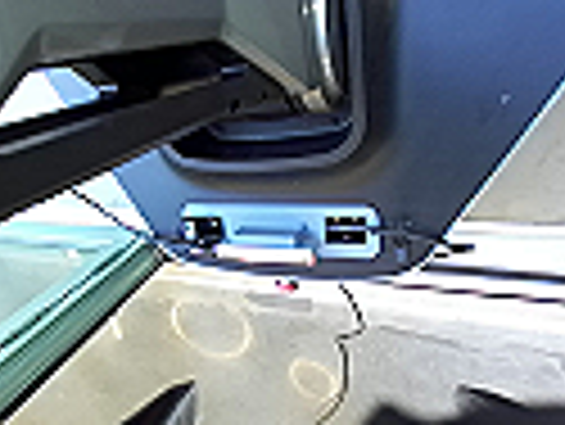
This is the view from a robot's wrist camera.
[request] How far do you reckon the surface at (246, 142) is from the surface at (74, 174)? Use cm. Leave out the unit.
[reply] 30.2
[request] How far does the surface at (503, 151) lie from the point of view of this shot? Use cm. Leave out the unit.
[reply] 33.2
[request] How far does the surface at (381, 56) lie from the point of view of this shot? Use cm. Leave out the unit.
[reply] 33.8
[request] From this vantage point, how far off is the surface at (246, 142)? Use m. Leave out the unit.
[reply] 0.438
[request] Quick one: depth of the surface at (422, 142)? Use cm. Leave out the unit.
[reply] 34.8
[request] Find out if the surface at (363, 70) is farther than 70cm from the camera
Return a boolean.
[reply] false
